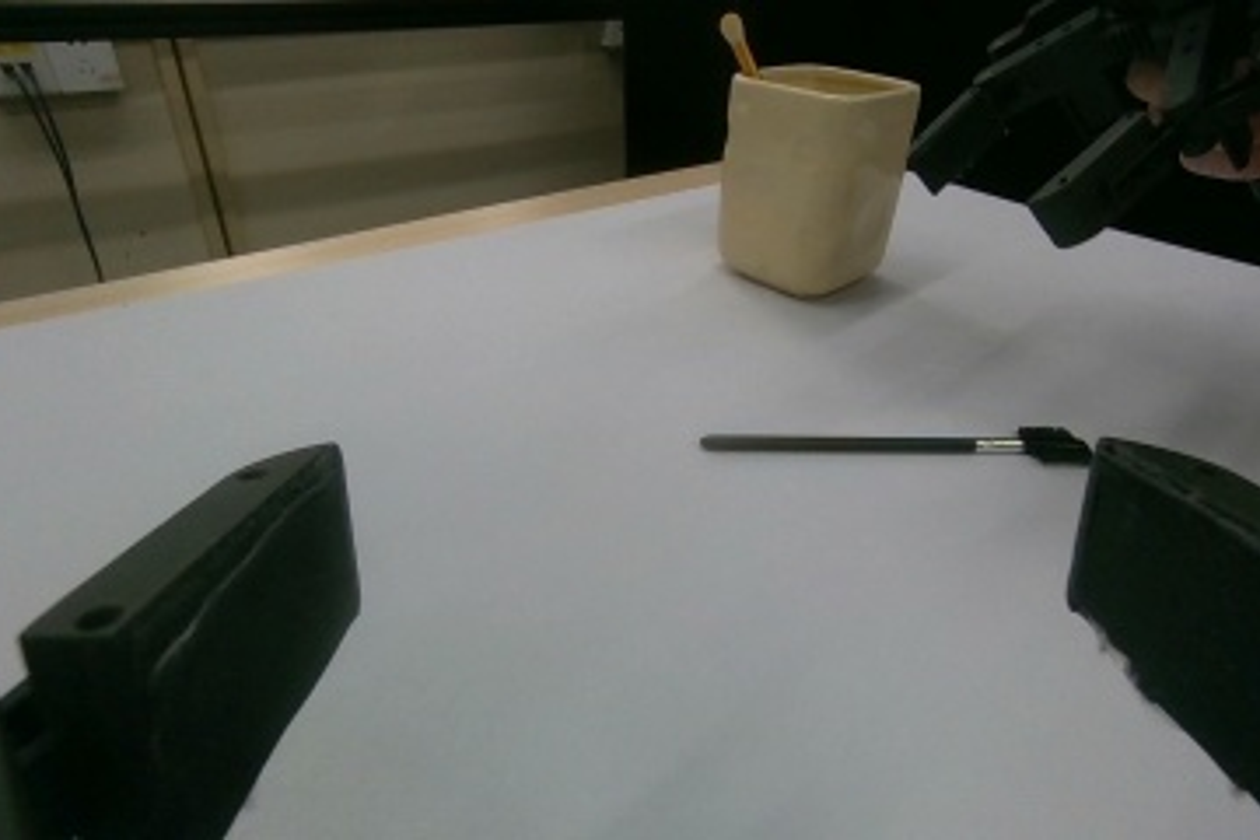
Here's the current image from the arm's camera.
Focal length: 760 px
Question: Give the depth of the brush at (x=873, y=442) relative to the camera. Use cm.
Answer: 30.9cm.

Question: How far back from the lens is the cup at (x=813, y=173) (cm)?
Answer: 38.9cm.

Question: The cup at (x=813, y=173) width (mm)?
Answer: 99mm.

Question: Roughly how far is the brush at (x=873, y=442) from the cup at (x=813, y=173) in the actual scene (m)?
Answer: 0.158m.

